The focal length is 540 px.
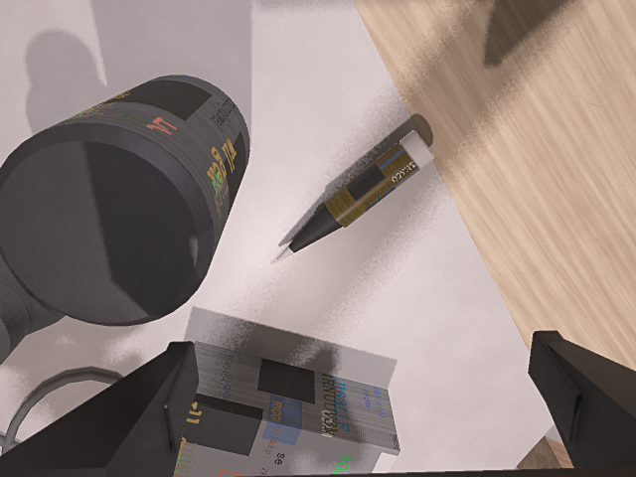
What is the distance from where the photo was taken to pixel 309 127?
0.267 m

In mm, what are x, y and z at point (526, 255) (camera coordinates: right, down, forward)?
(116, 10, 298)

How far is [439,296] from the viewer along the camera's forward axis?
30.7 centimetres

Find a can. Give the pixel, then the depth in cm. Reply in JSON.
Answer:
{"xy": [124, 201], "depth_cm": 15.3}

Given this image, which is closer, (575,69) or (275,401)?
(575,69)

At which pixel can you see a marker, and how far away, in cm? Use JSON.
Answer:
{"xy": [365, 190], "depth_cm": 26.3}

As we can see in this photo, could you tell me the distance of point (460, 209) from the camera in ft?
0.940

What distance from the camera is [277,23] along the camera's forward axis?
0.248 meters

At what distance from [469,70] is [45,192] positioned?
0.197 metres

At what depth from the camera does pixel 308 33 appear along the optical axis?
25.0 cm

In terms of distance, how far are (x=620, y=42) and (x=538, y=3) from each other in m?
0.045

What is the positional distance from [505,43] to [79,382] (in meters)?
0.304

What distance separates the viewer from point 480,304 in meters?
0.310

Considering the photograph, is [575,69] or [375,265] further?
[375,265]

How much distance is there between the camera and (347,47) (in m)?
0.253

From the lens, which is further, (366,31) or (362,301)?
(362,301)

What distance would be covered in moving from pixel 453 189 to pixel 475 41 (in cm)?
7.3

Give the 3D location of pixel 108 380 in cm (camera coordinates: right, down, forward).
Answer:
(-12.5, 8.5, 32.0)

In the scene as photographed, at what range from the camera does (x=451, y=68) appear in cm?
25.8
